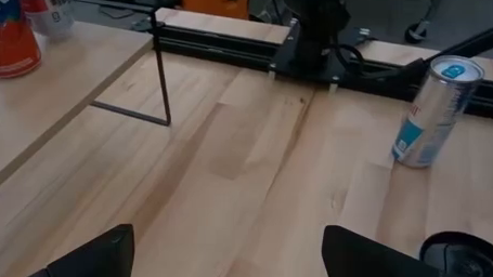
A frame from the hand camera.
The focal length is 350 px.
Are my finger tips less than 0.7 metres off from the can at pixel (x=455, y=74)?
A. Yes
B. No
A
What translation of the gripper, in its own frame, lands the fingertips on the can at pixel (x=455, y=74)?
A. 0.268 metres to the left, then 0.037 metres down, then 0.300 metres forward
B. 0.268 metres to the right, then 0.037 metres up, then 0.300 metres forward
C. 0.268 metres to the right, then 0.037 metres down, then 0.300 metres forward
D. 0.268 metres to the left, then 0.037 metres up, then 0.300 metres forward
B
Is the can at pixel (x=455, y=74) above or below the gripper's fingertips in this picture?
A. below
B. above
B
